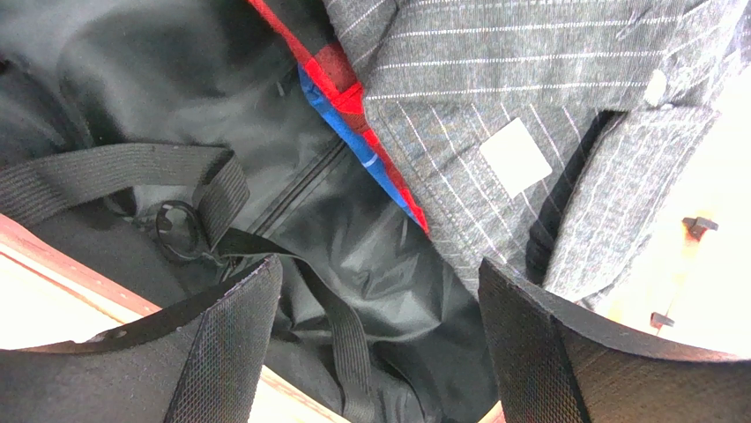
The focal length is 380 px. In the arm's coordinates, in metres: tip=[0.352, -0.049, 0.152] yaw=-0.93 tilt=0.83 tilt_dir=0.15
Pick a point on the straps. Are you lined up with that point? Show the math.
Straps: pixel (105, 175)
Spot straight below the gripper: (292, 210)
Gap right in the picture ≈ -0.101 m
Gap up in the picture ≈ 0.030 m
Picture right, in the arm's axes = (cos(yaw), sin(yaw)) = (cos(-0.93), sin(-0.93)) = (0.598, -0.802)
Picture up, in the arm's axes = (-sin(yaw), cos(yaw)) = (0.802, 0.598)
Move = gap right · picture right + gap up · picture up = -0.101 · (0.598, -0.802) + 0.030 · (0.802, 0.598) = (-0.036, 0.099) m
New position = tip + move = (0.352, -0.049) + (-0.036, 0.099) = (0.316, 0.050) m
Distance to move = √((-0.036)² + 0.099²) = 0.105 m
Lined up (within 0.02 m)? 0.105 ≥ 0.02, so no
